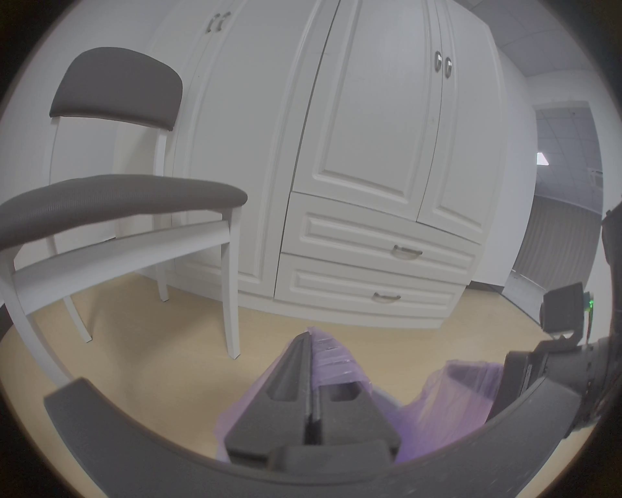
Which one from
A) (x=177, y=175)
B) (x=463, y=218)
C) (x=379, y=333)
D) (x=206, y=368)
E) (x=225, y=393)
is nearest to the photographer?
(x=225, y=393)

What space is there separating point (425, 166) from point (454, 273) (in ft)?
1.40

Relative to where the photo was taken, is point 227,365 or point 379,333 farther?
point 379,333

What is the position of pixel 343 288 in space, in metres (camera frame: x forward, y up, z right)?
(0.559, -0.132, 0.112)

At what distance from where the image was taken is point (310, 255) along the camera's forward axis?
1.689ft

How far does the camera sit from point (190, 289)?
582mm

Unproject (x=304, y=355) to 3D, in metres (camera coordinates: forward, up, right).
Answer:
(0.068, -0.048, -0.003)

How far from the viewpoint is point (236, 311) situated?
1.164 ft

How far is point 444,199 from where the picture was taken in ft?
1.48

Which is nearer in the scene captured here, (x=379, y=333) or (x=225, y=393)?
(x=225, y=393)

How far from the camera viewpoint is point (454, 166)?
411 millimetres

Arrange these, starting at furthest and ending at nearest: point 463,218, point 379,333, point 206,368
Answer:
point 379,333 > point 463,218 > point 206,368

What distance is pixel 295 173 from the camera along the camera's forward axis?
0.44 m

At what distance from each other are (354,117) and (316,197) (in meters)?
0.26

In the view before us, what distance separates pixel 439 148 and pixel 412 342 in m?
0.72

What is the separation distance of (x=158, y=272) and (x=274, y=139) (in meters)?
0.58

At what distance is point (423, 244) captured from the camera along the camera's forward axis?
1.628 ft

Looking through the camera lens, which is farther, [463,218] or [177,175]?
[463,218]

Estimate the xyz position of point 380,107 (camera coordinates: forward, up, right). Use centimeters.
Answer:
(36.5, 40.3, 19.9)

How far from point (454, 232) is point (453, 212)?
73 millimetres

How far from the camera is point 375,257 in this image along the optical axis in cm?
51.2

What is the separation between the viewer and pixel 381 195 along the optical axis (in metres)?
0.45

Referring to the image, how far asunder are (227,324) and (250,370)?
0.516 ft
